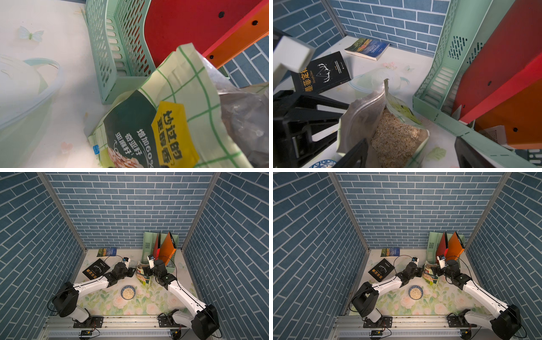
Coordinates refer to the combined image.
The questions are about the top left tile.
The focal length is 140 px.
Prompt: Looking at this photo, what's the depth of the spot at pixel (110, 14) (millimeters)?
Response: 416mm.

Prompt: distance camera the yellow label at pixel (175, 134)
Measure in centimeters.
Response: 10cm.

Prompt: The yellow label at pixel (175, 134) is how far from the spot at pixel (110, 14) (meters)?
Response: 0.40m.

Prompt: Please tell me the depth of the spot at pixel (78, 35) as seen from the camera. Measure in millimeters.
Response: 351mm.

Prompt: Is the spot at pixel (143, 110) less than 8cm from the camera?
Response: No.

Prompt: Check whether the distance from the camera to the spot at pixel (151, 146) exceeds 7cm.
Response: Yes.

